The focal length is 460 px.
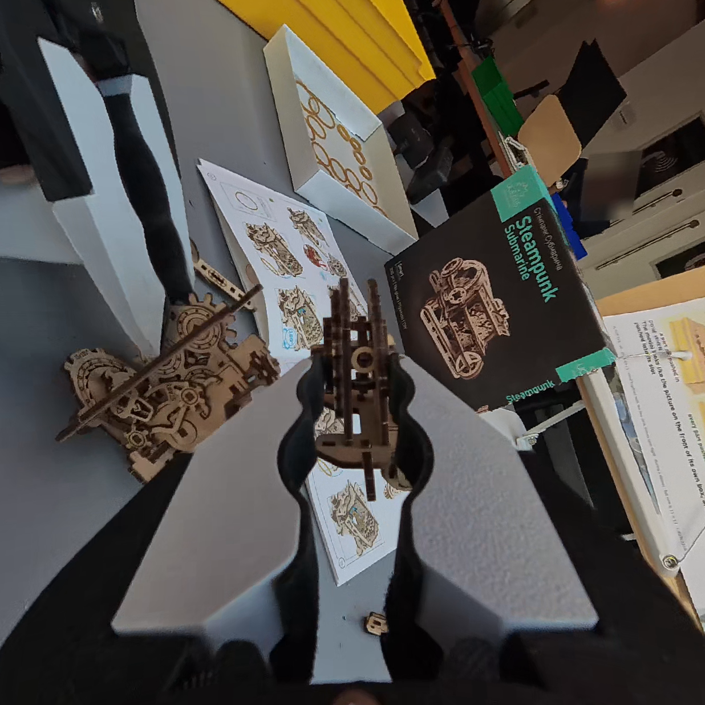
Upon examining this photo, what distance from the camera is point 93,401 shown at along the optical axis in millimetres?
200

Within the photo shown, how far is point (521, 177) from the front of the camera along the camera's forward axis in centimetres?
42.9

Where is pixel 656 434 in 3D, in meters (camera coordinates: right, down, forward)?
(0.294, 0.082, 0.429)

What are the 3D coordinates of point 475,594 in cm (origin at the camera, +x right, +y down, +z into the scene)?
(1.8, 3.6, 6.3)

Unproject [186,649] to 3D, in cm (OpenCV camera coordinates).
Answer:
(-2.2, 4.0, 5.8)

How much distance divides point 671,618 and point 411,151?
0.760 m

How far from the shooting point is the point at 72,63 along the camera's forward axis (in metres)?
0.153

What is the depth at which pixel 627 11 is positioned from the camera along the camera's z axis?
5.293 m

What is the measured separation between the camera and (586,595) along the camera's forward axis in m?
0.063

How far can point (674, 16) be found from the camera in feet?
16.213

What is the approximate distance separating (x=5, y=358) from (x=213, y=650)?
0.180 metres

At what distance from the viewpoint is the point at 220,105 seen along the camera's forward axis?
39.6 cm

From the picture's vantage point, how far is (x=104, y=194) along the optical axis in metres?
0.157

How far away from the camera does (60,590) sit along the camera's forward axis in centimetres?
6.6

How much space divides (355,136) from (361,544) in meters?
0.502
